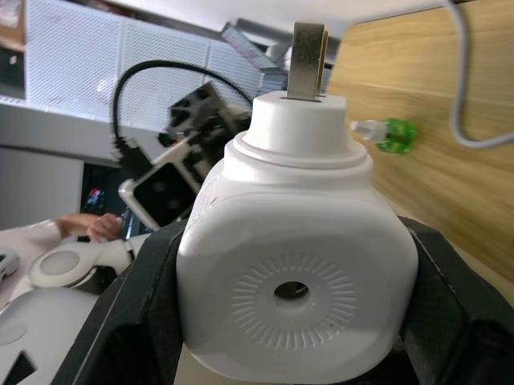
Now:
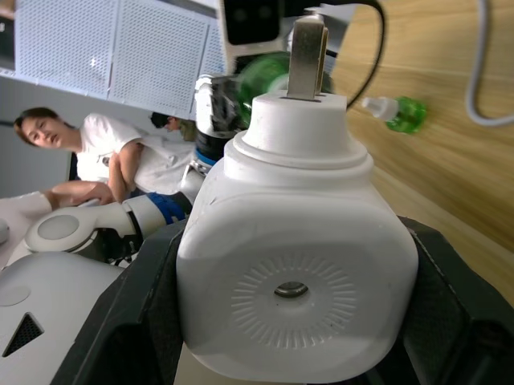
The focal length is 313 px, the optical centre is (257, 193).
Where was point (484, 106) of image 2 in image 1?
[469, 127]
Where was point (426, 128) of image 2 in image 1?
[416, 149]
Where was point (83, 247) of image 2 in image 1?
[82, 282]
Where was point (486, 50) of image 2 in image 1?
[468, 72]
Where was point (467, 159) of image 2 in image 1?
[455, 180]
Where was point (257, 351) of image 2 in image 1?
moved
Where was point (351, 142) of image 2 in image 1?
on the gripper
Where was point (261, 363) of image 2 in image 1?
moved
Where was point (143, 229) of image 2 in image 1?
hidden
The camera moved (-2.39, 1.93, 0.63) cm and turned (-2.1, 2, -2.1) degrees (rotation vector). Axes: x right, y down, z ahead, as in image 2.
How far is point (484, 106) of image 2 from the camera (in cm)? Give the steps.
Match in image 1: (469, 127)
Lens distortion: too large to triangulate
Depth by eye ≈ 32.4 cm
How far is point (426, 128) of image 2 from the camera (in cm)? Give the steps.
Match in image 1: (416, 149)
Lens distortion: small
Corrected for the turn = (416, 149) rotated by (2.1, -2, 2.1) degrees = (405, 144)
Disparity in x = 405 - 426 = -21 px
Pixels from centre = 405 - 257 = 148 px
Depth = (focal length · move right - pixels from centre · move ahead) / disparity = (313 · (-2.39) - 148 · 0.63) / (-21) = (-748.07 - 93.24) / (-21) = -841.31 / (-21) = 40.1 cm
